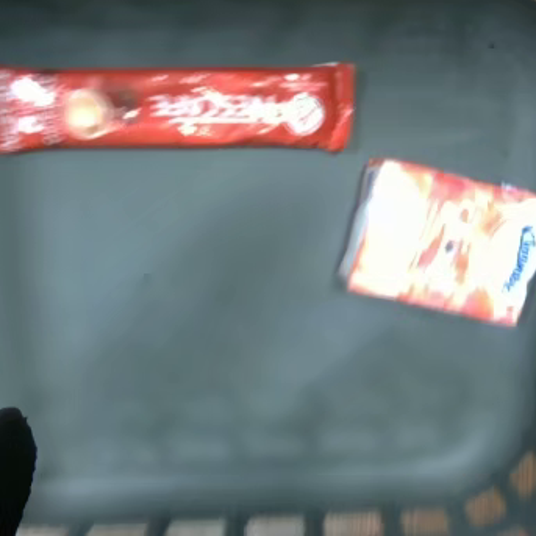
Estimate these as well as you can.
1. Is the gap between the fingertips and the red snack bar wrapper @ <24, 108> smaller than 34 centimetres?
yes
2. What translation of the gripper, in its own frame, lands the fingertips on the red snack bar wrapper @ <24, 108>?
10.8 centimetres left, 3.6 centimetres up, 13.6 centimetres forward
